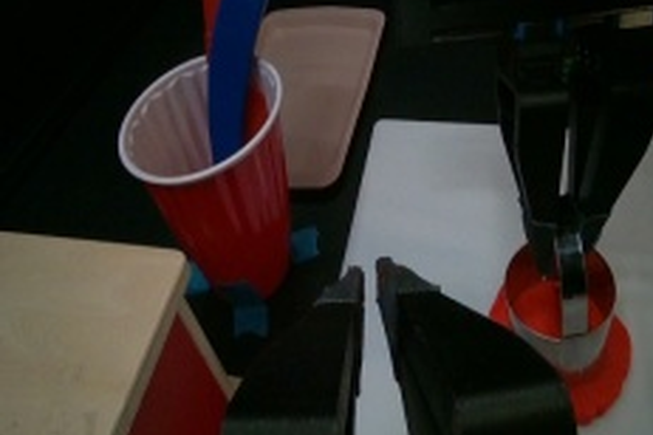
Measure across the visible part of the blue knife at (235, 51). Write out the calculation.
Actual size ~ 2.6 cm
Opposite edges: (209, 47), (254, 55)
Size in the image = sqrt((254 - 209)**2 + (55 - 47)**2) = 46 px
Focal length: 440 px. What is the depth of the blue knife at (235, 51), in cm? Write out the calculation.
Distance from the camera = focal length * actual size / size in the image = 440 * 2.6 / 46 = 24.9 cm
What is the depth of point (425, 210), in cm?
32.2
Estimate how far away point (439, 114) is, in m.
0.38
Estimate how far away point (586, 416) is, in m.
0.22
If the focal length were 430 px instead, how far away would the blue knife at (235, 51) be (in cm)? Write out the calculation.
Distance from the camera = focal length * actual size / size in the image = 430 * 2.6 / 46 = 24.3 cm
